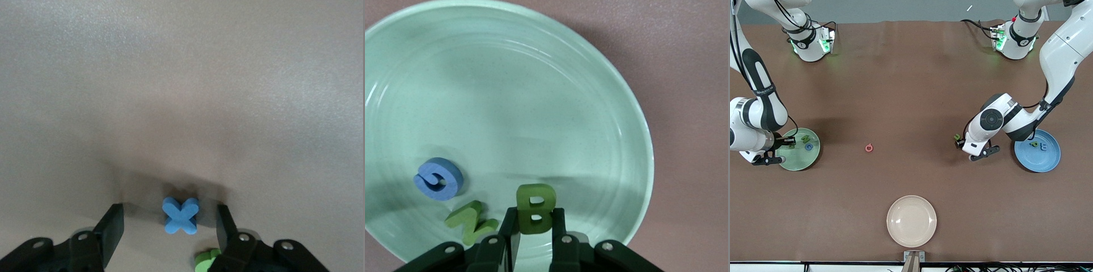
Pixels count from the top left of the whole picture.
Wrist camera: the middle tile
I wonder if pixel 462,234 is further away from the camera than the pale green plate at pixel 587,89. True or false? True.
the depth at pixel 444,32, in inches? 5.1
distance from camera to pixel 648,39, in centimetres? 12.9
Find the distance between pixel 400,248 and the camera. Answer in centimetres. 18.3
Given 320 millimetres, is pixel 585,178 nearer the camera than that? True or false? True.
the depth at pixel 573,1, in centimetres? 12.6
